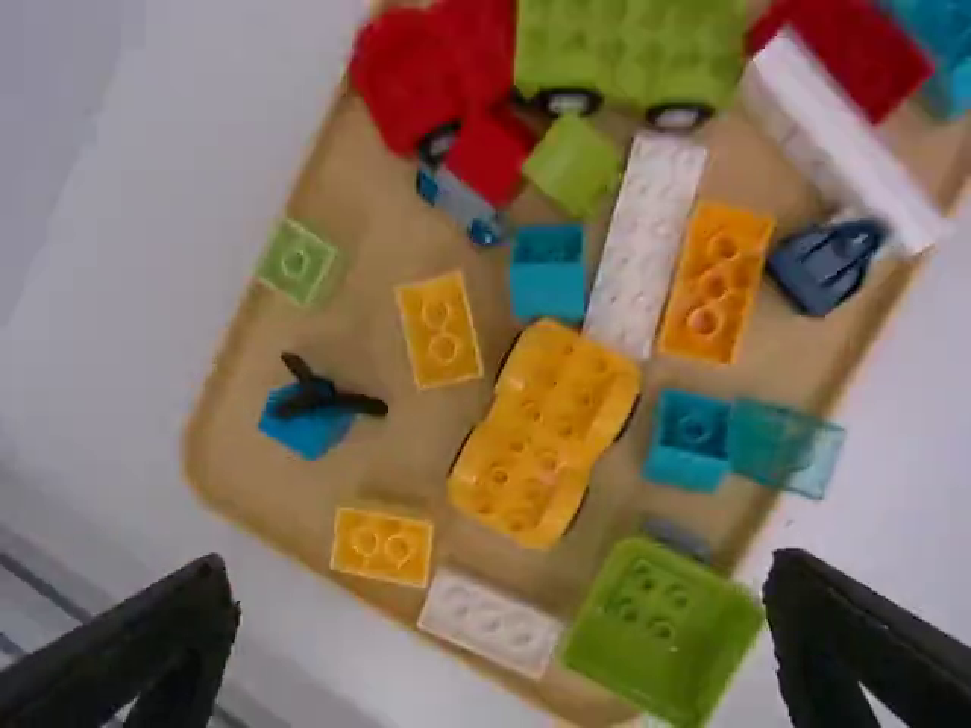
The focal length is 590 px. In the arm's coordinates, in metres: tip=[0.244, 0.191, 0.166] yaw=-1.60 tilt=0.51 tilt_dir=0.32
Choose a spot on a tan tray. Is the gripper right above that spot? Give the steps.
Tan tray: pixel (366, 469)
Spot straight below the gripper: (572, 456)
Error right in the image: about -0.108 m
Error up in the image: about -0.011 m
Image right, in the arm's axes = (cos(yaw), sin(yaw)) = (cos(-1.60), sin(-1.60)) = (-0.029, -1.000)
Image up, in the arm's axes = (-sin(yaw), cos(yaw)) = (1.000, -0.029)
Move = error right * image right + error up * image up = -0.108 * (-0.029, -1.000) + (-0.011) * (1.000, -0.029) = (-0.008, 0.108) m
Target = tip + move = (0.244, 0.191) + (-0.008, 0.108) = (0.236, 0.299) m
Distance to move = sqrt((-0.008)^2 + 0.108^2) = 0.108 m
Lined up (within 0.02 m)? 0.108 >= 0.02, so no
